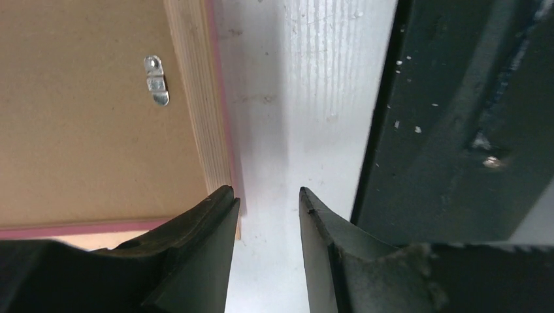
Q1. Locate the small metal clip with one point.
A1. x=155, y=79

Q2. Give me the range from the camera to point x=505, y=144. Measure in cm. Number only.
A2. 17.3

